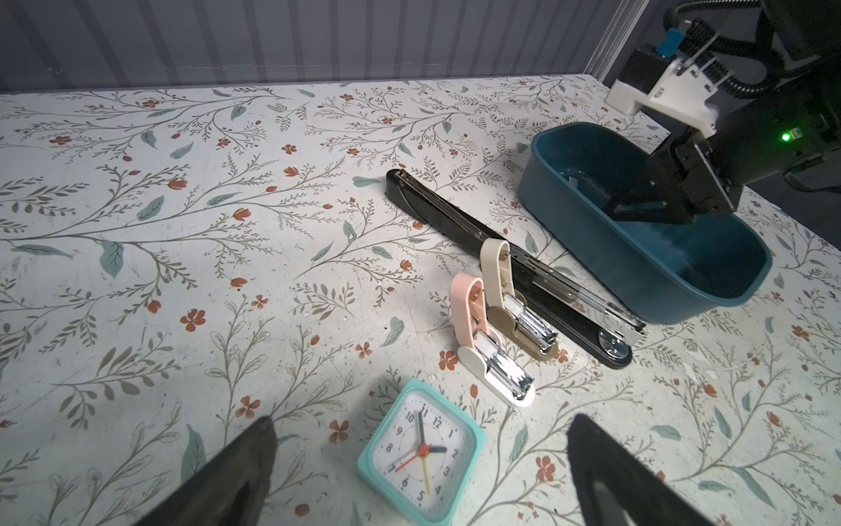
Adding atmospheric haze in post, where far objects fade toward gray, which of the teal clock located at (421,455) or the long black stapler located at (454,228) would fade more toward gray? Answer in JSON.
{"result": "the long black stapler"}
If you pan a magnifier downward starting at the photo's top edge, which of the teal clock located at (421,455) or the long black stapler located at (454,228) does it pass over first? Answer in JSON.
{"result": "the long black stapler"}
